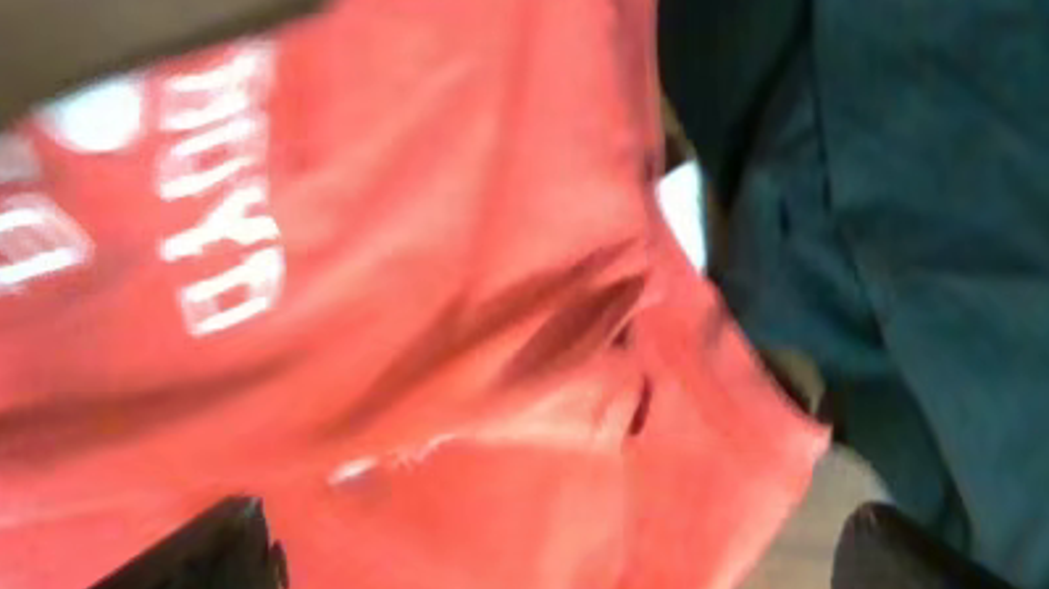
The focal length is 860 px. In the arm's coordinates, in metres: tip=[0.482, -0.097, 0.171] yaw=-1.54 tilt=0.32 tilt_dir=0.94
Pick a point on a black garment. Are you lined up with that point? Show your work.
Black garment: at (1037, 72)
Going straight down, the gripper lands at: (706, 214)
Offset right in the image ~ 0.082 m
Offset up in the image ~ 0.046 m
Image right, in the arm's axes = (cos(yaw), sin(yaw)) = (cos(-1.54), sin(-1.54)) = (0.031, -1.000)
Image up, in the arm's axes = (-sin(yaw), cos(yaw)) = (1.000, 0.031)
Move = offset right * image right + offset up * image up = 0.082 * (0.031, -1.000) + 0.046 * (1.000, 0.031) = (0.049, -0.081) m
New position = tip + move = (0.482, -0.097) + (0.049, -0.081) = (0.531, -0.178) m
Distance to move = sqrt(0.049**2 + (-0.081)**2) = 0.095 m
Lined up (within 0.02 m)? 0.095 >= 0.02, so no
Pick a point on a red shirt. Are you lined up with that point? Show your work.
Red shirt: at (301, 282)
Going straight down, the gripper lands at: (706, 214)
Offset right in the image ~ -0.126 m
Offset up in the image ~ -0.024 m
Image right, in the arm's axes = (cos(yaw), sin(yaw)) = (cos(-1.54), sin(-1.54)) = (0.031, -1.000)
Image up, in the arm's axes = (-sin(yaw), cos(yaw)) = (1.000, 0.031)
Move = offset right * image right + offset up * image up = -0.126 * (0.031, -1.000) + (-0.024) * (1.000, 0.031) = (-0.028, 0.125) m
New position = tip + move = (0.482, -0.097) + (-0.028, 0.125) = (0.454, 0.028) m
Distance to move = sqrt((-0.028)**2 + 0.125**2) = 0.128 m
Lined up (within 0.02 m)? 0.128 >= 0.02, so no
